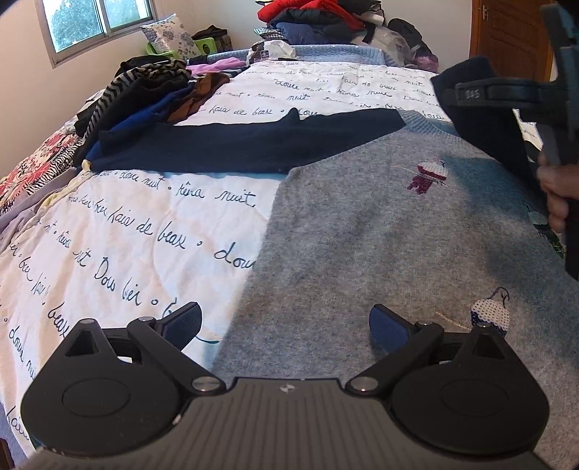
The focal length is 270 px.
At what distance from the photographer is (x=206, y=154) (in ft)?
1.084

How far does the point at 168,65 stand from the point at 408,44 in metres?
1.930

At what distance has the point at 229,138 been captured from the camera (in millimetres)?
346

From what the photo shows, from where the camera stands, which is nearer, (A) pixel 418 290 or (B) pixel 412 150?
(A) pixel 418 290

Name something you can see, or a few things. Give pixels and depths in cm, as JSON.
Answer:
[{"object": "white quilt", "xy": [127, 224], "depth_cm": 26.1}, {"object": "navy sleeve", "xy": [235, 145], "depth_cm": 33.1}, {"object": "grey sweater", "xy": [398, 231], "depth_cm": 20.9}]

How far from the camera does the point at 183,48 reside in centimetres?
165.9

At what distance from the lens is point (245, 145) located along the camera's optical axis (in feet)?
1.070

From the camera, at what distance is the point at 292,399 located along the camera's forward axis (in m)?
0.056

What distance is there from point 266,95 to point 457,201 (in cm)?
38.9

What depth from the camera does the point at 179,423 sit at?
4.4 cm

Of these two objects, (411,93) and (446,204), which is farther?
(411,93)

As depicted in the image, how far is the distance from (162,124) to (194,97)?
0.123 metres

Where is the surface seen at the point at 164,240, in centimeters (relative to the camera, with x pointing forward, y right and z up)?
(23.9, -11.6, 0.2)

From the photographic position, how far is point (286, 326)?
0.169m

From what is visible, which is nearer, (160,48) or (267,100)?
(267,100)

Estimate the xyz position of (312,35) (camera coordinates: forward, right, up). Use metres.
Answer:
(1.304, 0.158, 1.283)

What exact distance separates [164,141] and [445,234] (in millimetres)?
399

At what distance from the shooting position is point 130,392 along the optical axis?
50mm
